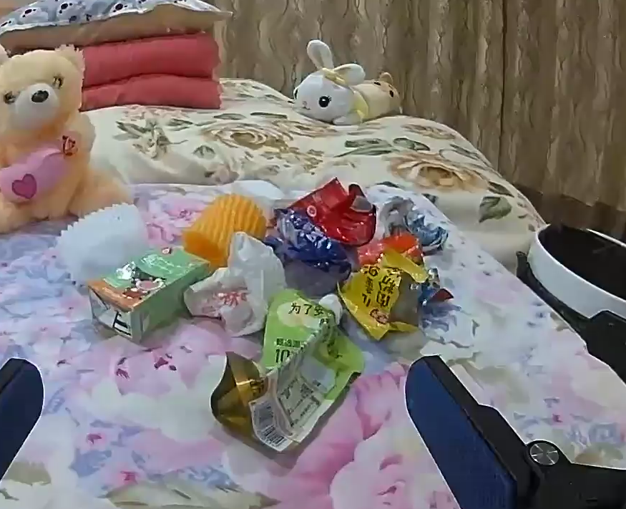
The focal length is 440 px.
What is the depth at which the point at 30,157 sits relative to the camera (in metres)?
0.39

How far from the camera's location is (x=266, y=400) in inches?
8.53

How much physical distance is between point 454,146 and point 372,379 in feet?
2.47

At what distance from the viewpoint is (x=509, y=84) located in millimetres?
1565

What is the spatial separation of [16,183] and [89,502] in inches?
14.39

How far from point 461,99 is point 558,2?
627 mm

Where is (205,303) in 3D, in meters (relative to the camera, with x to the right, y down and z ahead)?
(-0.077, 0.036, 0.312)

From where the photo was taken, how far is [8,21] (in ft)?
2.44

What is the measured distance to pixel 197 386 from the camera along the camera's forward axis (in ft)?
0.83

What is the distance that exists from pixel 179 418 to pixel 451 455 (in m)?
0.18

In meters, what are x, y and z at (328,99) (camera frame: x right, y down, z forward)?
(0.045, -0.356, 0.987)

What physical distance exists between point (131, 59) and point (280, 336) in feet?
2.96

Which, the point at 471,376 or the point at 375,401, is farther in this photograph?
the point at 471,376

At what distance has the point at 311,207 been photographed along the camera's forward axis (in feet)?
1.42

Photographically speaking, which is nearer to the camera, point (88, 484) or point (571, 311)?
point (88, 484)

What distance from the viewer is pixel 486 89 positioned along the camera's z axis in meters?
1.55

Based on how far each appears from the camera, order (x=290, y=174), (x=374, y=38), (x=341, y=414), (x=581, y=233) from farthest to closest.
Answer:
(x=374, y=38) → (x=290, y=174) → (x=581, y=233) → (x=341, y=414)

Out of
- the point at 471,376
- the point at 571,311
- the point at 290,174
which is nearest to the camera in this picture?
the point at 471,376

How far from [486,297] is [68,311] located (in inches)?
14.22

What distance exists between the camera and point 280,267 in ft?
1.05

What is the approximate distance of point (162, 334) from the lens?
293mm

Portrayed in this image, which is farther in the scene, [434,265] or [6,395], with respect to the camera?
[434,265]

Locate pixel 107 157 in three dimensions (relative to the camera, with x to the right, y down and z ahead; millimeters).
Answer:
(-369, -177, 727)
